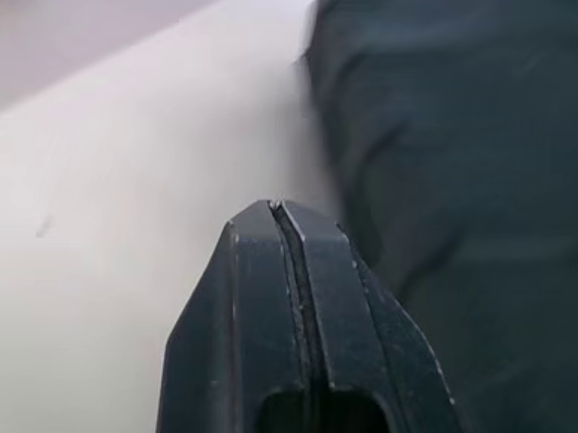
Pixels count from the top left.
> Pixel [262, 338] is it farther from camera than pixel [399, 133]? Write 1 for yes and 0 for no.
0
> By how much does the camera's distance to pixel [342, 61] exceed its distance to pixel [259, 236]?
In this image, pixel [342, 61] is behind pixel [259, 236] by roughly 139 millimeters.
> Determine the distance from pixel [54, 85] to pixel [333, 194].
The distance of pixel [54, 85] from pixel [333, 194] is about 158 millimeters.
